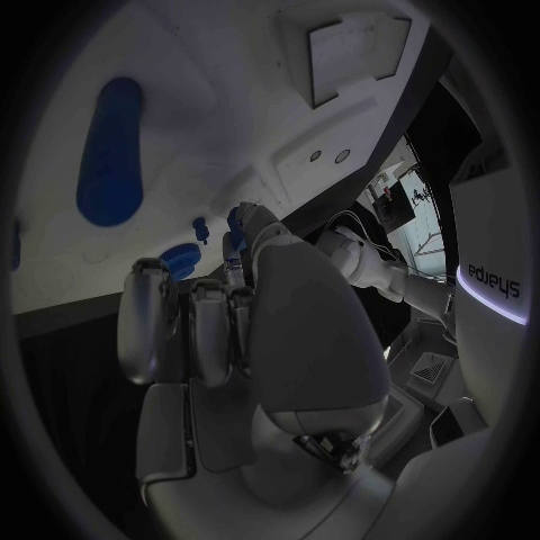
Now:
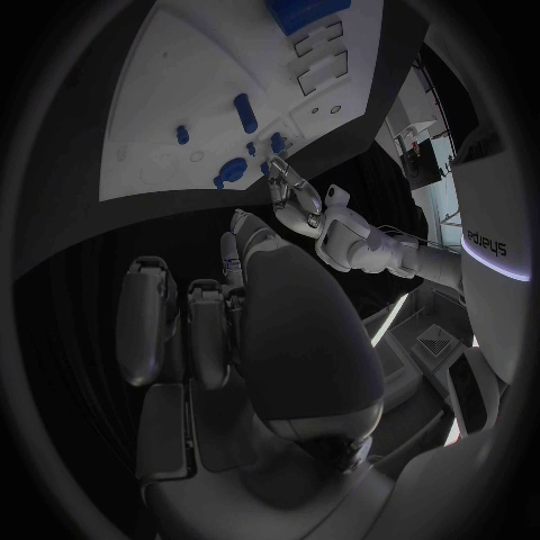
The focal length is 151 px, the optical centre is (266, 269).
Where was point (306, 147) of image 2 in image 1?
[289, 215]
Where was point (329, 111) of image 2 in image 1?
[332, 160]
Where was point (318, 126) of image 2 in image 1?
[312, 184]
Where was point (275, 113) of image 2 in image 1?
[243, 156]
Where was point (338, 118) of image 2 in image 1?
[337, 171]
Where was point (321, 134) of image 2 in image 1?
[311, 196]
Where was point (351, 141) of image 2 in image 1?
[339, 199]
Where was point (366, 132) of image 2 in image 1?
[356, 187]
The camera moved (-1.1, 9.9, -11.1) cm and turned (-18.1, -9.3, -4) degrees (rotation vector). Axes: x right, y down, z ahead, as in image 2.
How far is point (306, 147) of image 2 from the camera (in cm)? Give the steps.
Same point in image 1: (289, 215)
Lens distortion: too large to triangulate
Depth ≈ 35.3 cm
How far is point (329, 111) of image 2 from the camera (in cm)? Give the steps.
Same point in image 1: (332, 160)
Lens distortion: too large to triangulate
Depth ≈ 20.8 cm
